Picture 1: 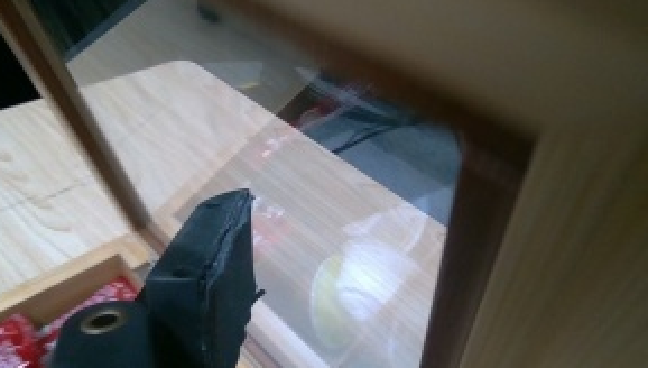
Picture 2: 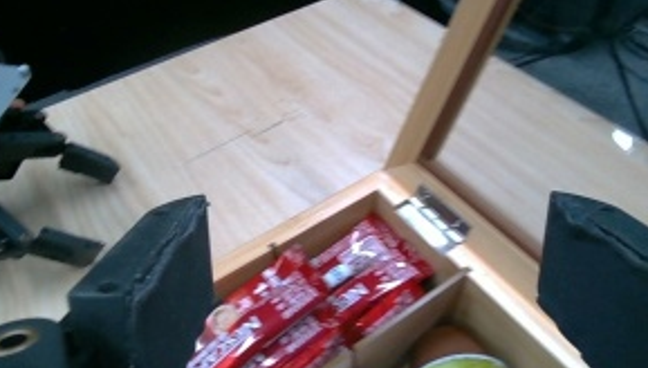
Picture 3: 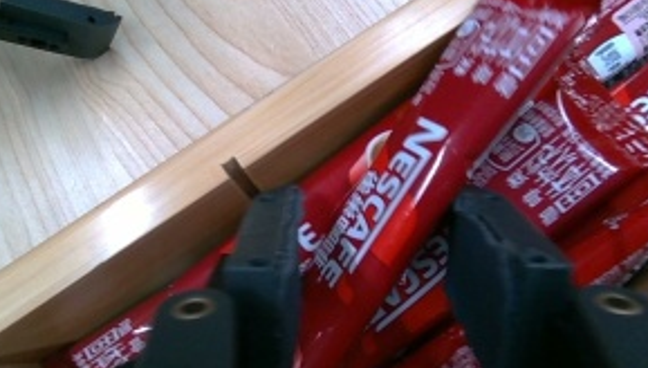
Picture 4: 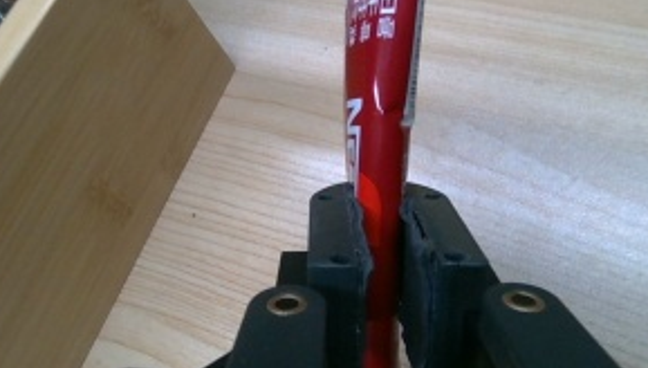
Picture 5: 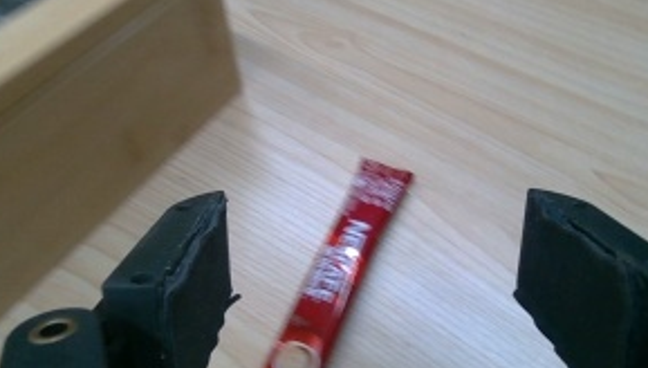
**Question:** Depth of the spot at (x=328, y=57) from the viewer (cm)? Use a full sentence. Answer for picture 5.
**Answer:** The camera is separated from the spot at (x=328, y=57) by 28.2 centimetres.

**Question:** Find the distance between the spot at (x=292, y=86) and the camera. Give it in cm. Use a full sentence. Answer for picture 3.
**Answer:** Looking through the camera, the spot at (x=292, y=86) is about 10.6 centimetres away.

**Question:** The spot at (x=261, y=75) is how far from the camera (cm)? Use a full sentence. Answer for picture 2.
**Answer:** The spot at (x=261, y=75) has a depth from the camera of 47.8 centimetres.

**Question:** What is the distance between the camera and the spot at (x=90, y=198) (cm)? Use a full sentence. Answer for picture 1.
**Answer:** From where the picture was taken, the spot at (x=90, y=198) is about 41.7 centimetres away.

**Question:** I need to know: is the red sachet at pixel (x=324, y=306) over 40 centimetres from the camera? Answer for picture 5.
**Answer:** No.

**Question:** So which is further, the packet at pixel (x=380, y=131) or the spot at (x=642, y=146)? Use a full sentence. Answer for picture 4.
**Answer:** Depth comparison of the packet at pixel (x=380, y=131) and the spot at (x=642, y=146): the farther is the spot at (x=642, y=146).

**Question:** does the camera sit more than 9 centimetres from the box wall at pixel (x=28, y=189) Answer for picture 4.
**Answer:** Yes.

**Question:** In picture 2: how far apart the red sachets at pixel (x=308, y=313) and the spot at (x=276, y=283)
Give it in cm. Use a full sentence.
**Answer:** The actual distance between the red sachets at pixel (x=308, y=313) and the spot at (x=276, y=283) is close to 2.2 centimetres.

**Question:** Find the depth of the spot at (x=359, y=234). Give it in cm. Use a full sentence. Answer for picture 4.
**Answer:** The picture puts the spot at (x=359, y=234) at a depth of 8.5 centimetres.

